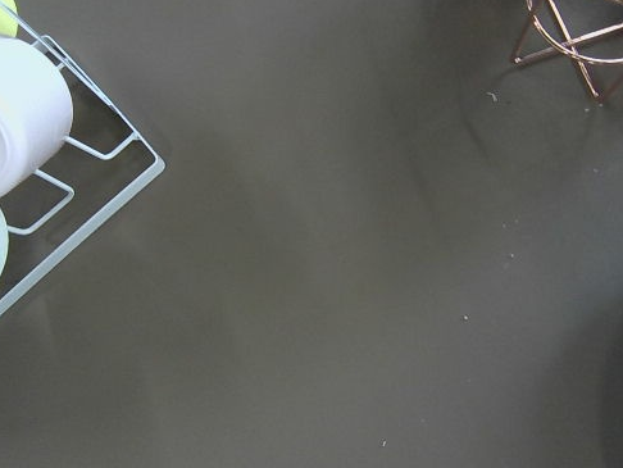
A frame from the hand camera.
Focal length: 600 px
What's the distance to the spot at pixel (399,10) from the camera position?

Its depth is about 0.402 m.

Which is further into the scene, the spot at pixel (403,116) or the spot at pixel (41,116)?

The farther one is the spot at pixel (403,116).

Which has the lower depth value, the spot at pixel (31,59) or the spot at pixel (317,439)?

Going with the spot at pixel (31,59).

